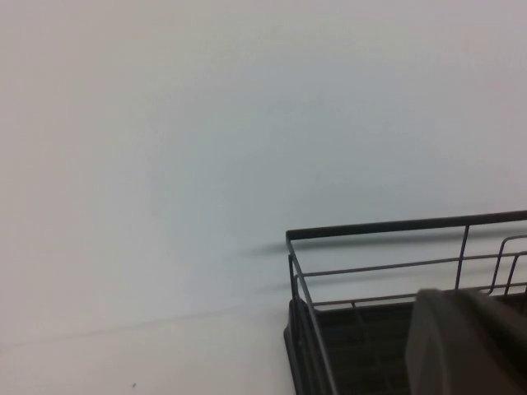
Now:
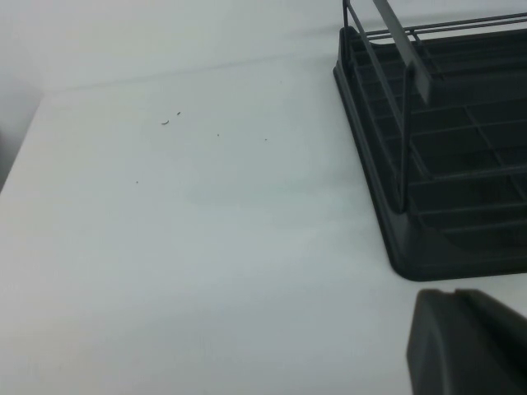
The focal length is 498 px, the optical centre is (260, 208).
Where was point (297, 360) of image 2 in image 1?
out of view
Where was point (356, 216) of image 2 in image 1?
out of view
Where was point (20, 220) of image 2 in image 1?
out of view
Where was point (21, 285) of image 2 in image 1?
out of view
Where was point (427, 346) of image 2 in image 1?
on the gripper
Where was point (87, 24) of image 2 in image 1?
[50, 296]
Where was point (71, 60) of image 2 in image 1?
[29, 325]
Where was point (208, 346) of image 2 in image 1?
out of view
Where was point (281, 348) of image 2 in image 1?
out of view
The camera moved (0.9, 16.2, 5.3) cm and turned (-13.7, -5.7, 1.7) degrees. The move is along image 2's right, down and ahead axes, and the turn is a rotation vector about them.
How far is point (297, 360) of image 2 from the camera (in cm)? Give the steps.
Match in image 1: out of view, so can't triangulate
Depth ≈ 29.0 cm
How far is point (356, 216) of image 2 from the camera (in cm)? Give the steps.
Match in image 1: out of view, so can't triangulate
Depth ≈ 37.7 cm
